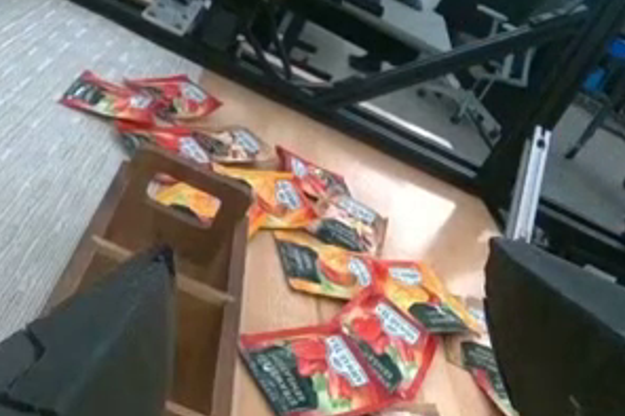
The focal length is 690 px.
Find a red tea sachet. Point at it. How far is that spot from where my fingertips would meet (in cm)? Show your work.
Where the fingertips would meet: at (326, 259), depth ~ 11.0 cm
Red tea sachet: at (96, 98), depth ~ 55.0 cm
Ahead = object depth - fingertip depth = 55.0 - 11.0 = 44.0 cm
Right of the fingertips ~ -14.4 cm
Down from the fingertips ~ -5.2 cm
Distance = sqrt(ahead**2 + right**2 + down**2) = sqrt(44.0**2 + (-14.4)**2 + (-5.2)**2) = 46.6 cm
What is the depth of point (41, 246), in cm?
36.4
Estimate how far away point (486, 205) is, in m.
0.790
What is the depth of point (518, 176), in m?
0.752
